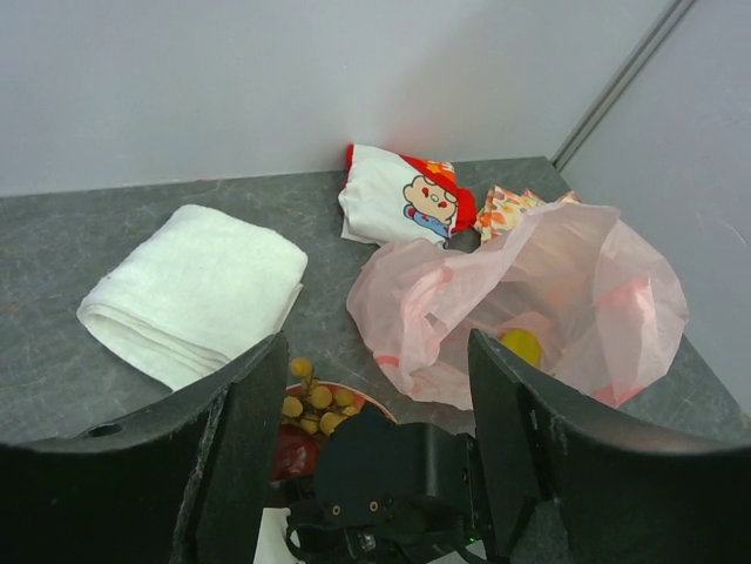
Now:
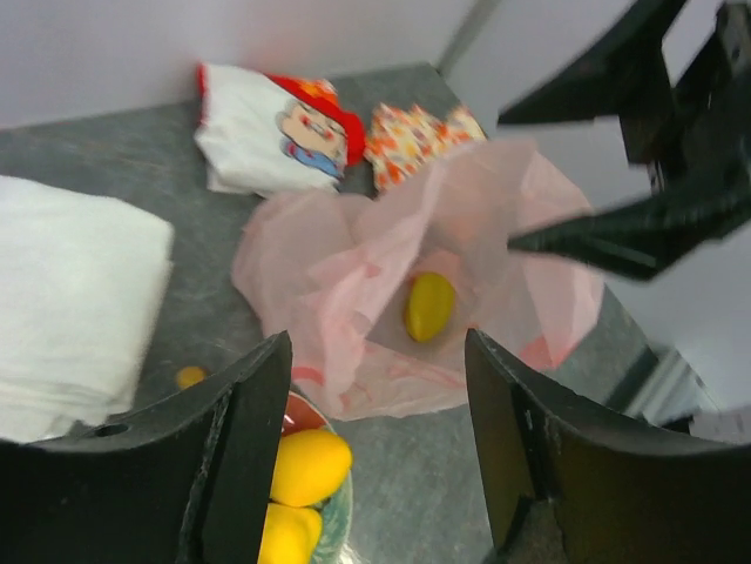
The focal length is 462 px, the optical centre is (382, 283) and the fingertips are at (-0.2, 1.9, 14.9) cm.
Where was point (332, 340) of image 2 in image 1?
[409, 322]
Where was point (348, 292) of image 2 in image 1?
[426, 289]
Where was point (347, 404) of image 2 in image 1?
[418, 388]
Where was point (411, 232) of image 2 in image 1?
[489, 261]
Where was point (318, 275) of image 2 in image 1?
[406, 278]
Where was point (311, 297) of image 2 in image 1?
[399, 293]
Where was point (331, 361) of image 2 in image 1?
[406, 340]
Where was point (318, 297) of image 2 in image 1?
[403, 291]
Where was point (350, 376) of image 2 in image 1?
[421, 359]
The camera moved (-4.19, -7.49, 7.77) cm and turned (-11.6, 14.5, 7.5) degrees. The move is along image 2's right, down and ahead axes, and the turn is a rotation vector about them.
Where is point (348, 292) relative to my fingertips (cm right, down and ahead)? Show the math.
In image 1: (426, 289)
Lens distortion: small
With the camera's turn undone = (426, 289) rotated by (11.6, -14.5, -7.5) degrees = (302, 196)
Disparity in y = 196 − 292 = -96 px
Pixels from centre = 196 − 283 = -87 px
Depth = (focal length × move down − pixels from centre × move ahead) ÷ disparity = (462 × (-7.49) − (-87) × 7.77) ÷ (-96) = (-3460.38 − (-675.99)) ÷ (-96) = -2784.39 ÷ (-96) = 29.0 cm
Right of the camera = (x − centre x) × depth ÷ focal length = (348 − 382) × 29.0 ÷ 462 = -2.1 cm
Down from the camera = (y − centre y) × depth ÷ focal length = (292 − 283) × 29.0 ÷ 462 = 0.6 cm
Offset = (right, down, depth) − fingertips = (-2.1, 0.6, 29.0) − (-0.2, 1.9, 14.9) = (-1.9, -1.3, 14.1) cm
Between the fingers? no
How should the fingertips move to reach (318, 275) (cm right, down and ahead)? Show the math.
In image 1: (406, 278)
Lens distortion: small
With the camera's turn undone = (406, 278) rotated by (11.6, -14.5, -7.5) degrees = (280, 186)
Disparity in y = 186 − 275 = -89 px
Pixels from centre = 186 − 283 = -97 px
Depth = (focal length × move down − pixels from centre × move ahead) ÷ disparity = (462 × (-7.49) − (-97) × 7.77) ÷ (-89) = (-3460.38 − (-753.69)) ÷ (-89) = -2706.69 ÷ (-89) = 30.4 cm
Right of the camera = (x − centre x) × depth ÷ focal length = (318 − 382) × 30.4 ÷ 462 = -4.2 cm
Down from the camera = (y − centre y) × depth ÷ focal length = (275 − 283) × 30.4 ÷ 462 = -0.5 cm
Offset = (right, down, depth) − fingertips = (-4.2, -0.5, 30.4) − (-0.2, 1.9, 14.9) = (-4.0, -2.4, 15.5) cm
Between the fingers? no
